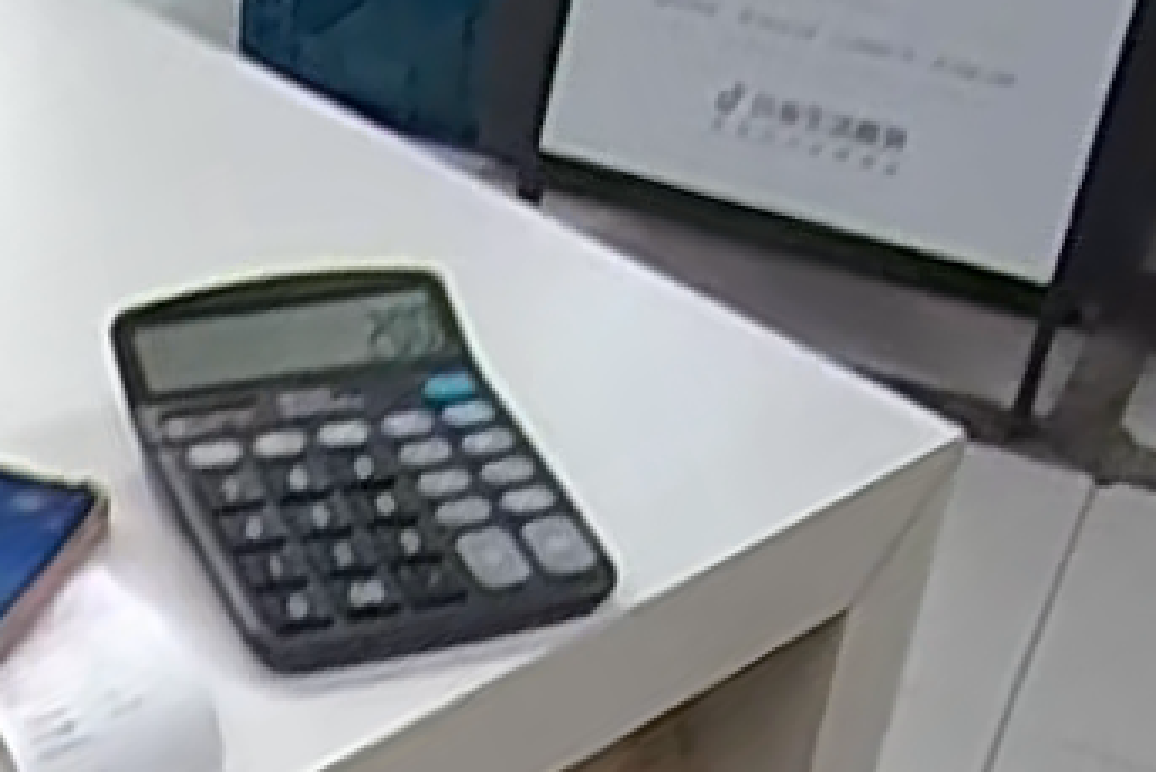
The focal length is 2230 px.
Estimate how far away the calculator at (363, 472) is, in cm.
67.4
